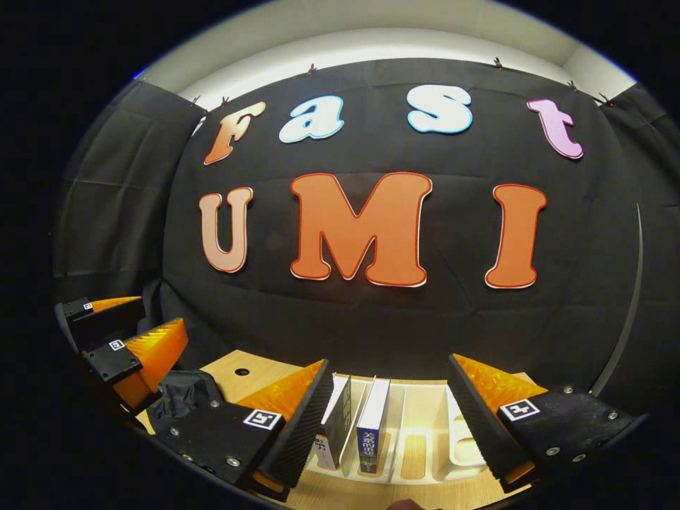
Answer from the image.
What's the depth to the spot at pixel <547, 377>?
42.9 cm
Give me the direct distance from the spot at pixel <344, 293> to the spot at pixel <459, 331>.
33.4 cm
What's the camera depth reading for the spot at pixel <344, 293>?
58.6 cm
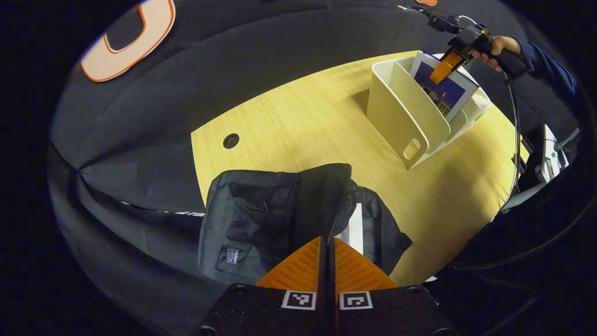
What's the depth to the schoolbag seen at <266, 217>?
39.0 cm
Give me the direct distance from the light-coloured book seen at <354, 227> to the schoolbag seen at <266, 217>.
19.6 cm
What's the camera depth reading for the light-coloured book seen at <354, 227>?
37.0 cm
